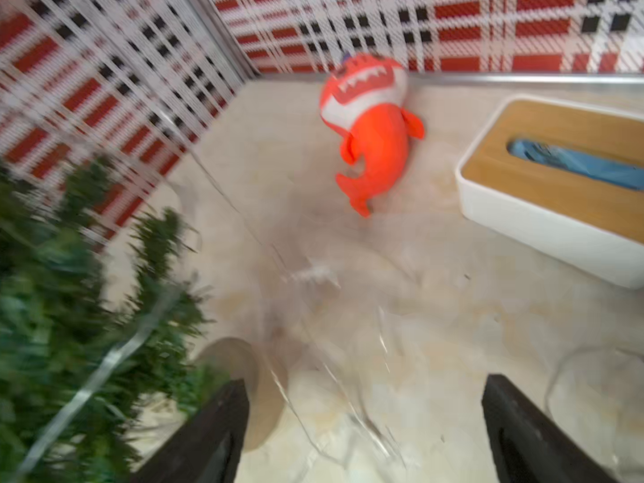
(1) Of the point at 475,477 and the point at 189,197, which sits deeper in the scene?
a: the point at 475,477
b: the point at 189,197
Solution: b
(2) Depth estimate for the point at 411,107, please.
a: 17.6 inches
b: 12.4 inches
Solution: a
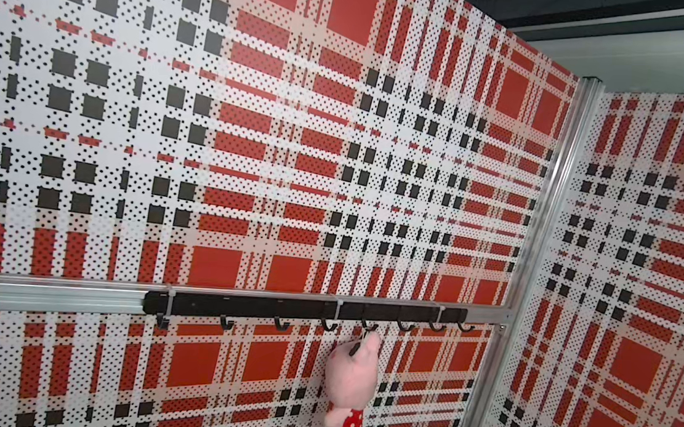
(3) Of the point at 155,378 and the point at 652,282, which sits deeper in the scene?
a: the point at 652,282
b: the point at 155,378
Solution: a
(4) Depth estimate for the point at 188,7, please.
a: 33.2 inches
b: 19.1 inches
Solution: b
